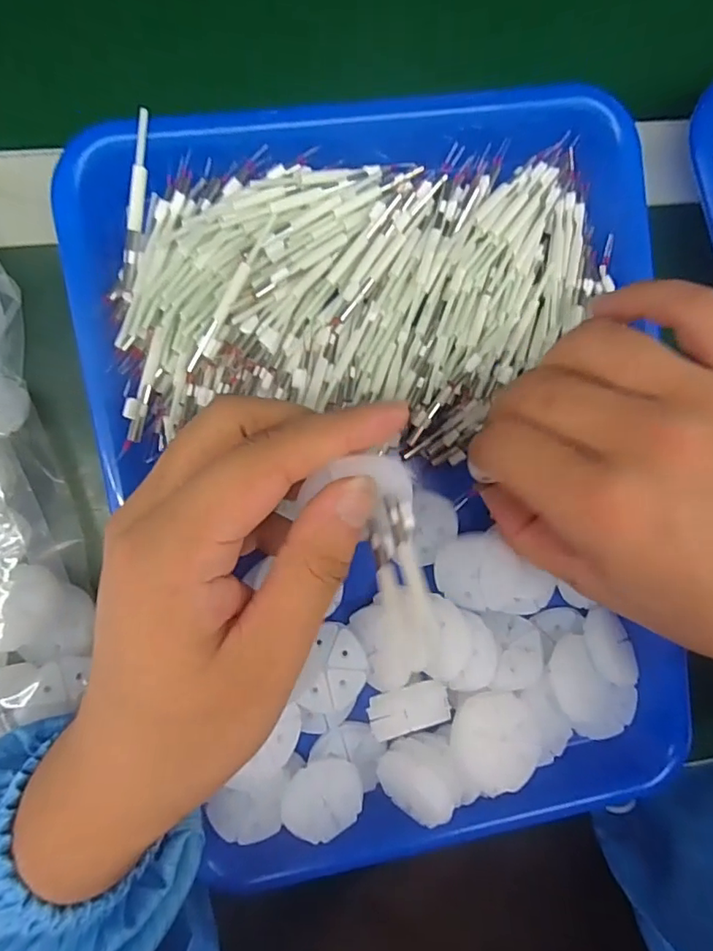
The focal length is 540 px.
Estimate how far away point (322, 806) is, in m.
0.25
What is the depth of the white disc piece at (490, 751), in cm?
23.4
